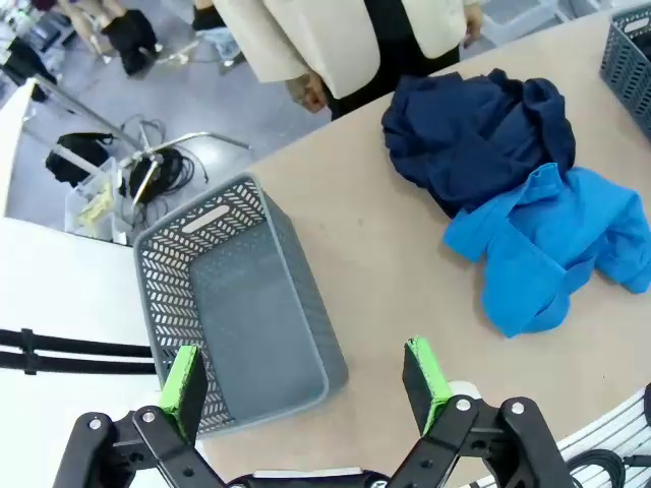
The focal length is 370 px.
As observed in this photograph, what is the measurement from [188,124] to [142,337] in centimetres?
140.1

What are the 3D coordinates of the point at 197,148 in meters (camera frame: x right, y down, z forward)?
(-0.707, -0.545, 1.919)

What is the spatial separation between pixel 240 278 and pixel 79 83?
3546 millimetres

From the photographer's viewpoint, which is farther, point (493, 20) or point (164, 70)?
point (164, 70)

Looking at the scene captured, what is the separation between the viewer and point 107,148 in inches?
88.57

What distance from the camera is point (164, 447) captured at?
0.271ft

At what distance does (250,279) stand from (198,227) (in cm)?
11.3

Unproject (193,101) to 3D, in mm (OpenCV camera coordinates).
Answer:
(-808, -897, 2051)

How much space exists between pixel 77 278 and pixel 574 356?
134.5 cm

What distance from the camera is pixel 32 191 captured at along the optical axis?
257.3 centimetres

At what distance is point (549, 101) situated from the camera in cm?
37.9

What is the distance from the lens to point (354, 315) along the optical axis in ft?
1.659

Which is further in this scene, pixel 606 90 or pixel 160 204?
pixel 160 204

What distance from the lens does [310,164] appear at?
59.3cm

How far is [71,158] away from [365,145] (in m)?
2.113

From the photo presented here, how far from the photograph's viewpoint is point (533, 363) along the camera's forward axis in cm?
41.1

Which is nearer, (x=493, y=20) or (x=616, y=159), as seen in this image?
(x=616, y=159)

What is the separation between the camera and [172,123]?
2.062 metres

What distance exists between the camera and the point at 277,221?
47.0 cm

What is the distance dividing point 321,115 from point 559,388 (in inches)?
62.29

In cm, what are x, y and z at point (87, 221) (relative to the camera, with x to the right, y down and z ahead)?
(-137.7, -15.0, 183.3)

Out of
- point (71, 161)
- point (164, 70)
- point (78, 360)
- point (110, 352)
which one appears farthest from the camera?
point (164, 70)

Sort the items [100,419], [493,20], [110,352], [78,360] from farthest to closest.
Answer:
[493,20] → [110,352] → [78,360] → [100,419]
